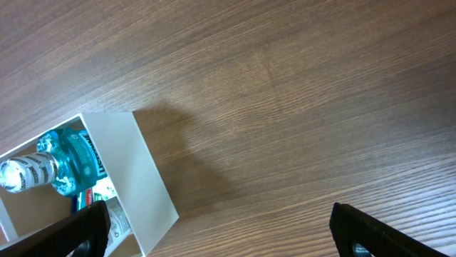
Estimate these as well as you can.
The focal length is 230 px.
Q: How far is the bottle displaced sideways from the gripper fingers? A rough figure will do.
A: left by 16 centimeters
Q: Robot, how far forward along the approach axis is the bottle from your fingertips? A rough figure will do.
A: about 12 centimeters
